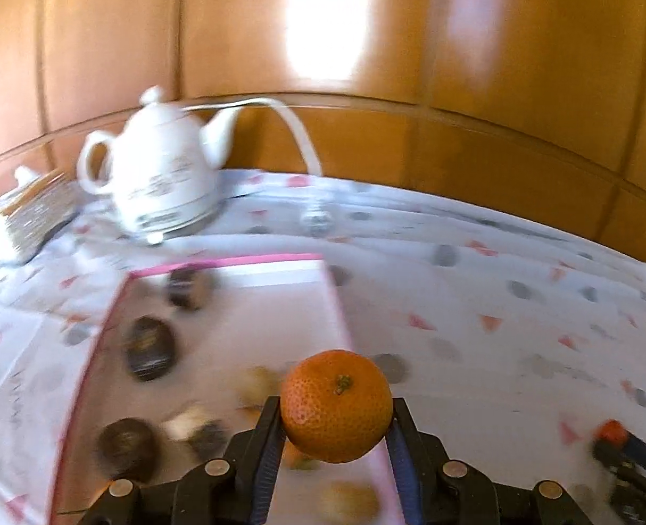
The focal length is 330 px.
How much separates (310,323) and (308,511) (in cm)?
15.0

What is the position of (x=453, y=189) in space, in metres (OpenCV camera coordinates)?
(0.205, -0.123, 0.484)

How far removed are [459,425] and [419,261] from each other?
0.200 m

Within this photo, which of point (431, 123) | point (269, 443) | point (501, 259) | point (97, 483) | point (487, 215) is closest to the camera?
point (269, 443)

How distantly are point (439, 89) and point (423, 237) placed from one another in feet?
0.747

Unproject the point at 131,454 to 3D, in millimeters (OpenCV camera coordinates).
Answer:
(-110, 101, 135)

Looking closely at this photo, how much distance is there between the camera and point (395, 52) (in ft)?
1.278

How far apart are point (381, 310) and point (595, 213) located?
0.491 metres

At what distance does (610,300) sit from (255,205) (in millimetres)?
544

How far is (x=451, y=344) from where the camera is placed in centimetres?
25.7

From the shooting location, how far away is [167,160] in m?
0.342

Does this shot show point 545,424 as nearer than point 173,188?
Yes

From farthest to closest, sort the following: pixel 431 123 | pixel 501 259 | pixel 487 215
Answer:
1. pixel 487 215
2. pixel 431 123
3. pixel 501 259

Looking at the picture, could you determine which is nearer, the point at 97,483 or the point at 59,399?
the point at 97,483

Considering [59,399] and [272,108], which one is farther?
[272,108]

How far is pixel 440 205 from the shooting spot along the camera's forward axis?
474 millimetres

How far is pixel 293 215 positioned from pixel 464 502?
0.411 metres

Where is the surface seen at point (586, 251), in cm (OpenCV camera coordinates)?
(46.3, -4.3, 44.2)

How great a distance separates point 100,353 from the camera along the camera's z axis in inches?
7.78

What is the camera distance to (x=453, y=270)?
0.353 m

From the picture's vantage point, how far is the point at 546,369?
24.0cm

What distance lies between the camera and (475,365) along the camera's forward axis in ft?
0.780

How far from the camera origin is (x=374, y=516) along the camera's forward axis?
0.130m
